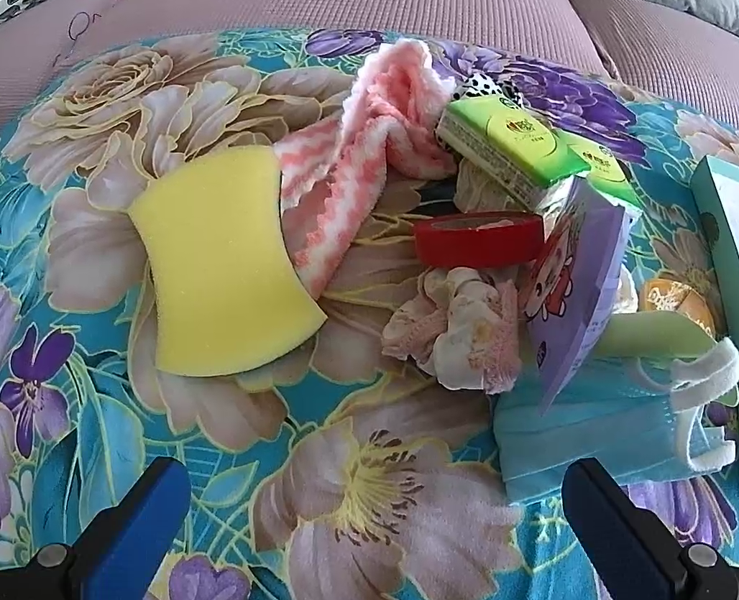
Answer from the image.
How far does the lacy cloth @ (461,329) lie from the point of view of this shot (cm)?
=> ~14.4cm
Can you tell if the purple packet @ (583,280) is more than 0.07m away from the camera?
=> yes
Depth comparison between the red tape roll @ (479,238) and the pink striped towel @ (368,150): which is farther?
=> the pink striped towel
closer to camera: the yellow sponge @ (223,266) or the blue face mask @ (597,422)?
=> the blue face mask
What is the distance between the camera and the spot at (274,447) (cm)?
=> ~17.9cm
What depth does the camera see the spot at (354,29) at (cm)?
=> ~37.4cm
